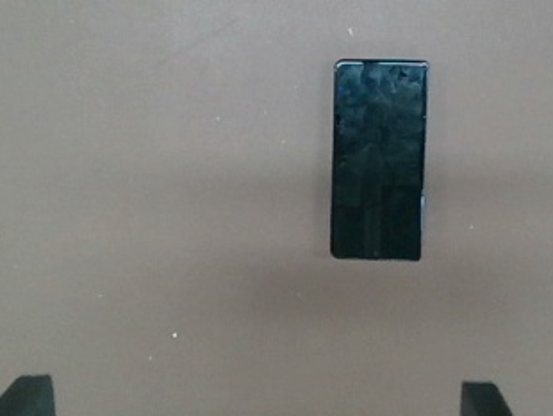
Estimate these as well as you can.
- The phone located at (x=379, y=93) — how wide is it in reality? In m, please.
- 0.069 meters
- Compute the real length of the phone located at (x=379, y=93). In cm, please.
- 15.6 centimeters
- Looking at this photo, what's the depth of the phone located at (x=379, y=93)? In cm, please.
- 53.2 centimeters
